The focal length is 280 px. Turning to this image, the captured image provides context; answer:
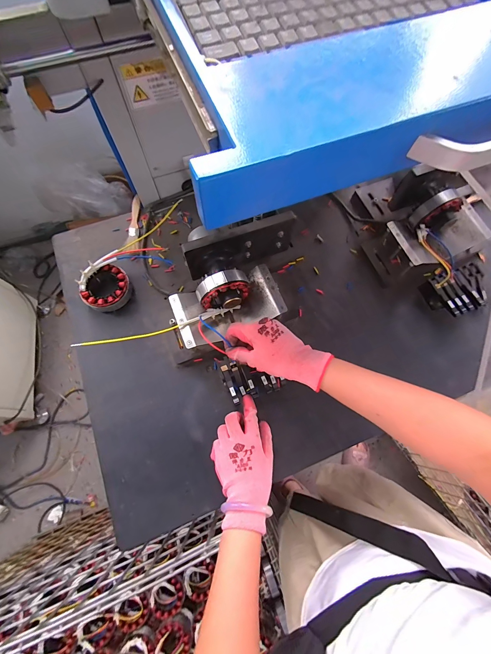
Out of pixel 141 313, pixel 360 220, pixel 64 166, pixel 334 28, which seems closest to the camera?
pixel 334 28

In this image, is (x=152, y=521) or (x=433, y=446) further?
(x=152, y=521)

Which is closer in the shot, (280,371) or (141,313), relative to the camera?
(280,371)

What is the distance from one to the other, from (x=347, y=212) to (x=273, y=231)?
0.249 m

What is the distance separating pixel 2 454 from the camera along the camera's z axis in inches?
45.40

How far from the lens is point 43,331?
129.8 cm

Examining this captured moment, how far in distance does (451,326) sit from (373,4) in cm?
47.6

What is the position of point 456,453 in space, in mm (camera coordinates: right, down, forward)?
(209, 125, 274)

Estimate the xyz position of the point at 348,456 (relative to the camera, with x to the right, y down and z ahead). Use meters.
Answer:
(0.415, 0.523, 1.117)

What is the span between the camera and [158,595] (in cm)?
69.5

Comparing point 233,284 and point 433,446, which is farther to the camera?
point 233,284

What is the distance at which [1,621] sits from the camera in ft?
1.406

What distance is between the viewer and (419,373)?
1.656ft

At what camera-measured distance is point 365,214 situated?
60.5 cm

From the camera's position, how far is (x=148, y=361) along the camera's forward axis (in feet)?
1.642

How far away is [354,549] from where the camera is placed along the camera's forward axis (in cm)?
40.8

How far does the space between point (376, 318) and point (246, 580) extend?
17.86 inches

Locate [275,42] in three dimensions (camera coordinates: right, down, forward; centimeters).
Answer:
(2.6, -25.2, 24.5)

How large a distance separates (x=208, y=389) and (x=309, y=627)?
33.6cm

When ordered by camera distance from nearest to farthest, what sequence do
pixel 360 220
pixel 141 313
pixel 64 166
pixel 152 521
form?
1. pixel 152 521
2. pixel 141 313
3. pixel 360 220
4. pixel 64 166

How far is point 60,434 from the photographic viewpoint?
1.183 metres

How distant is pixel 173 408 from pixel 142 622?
640mm

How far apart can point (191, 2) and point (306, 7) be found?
0.106 meters
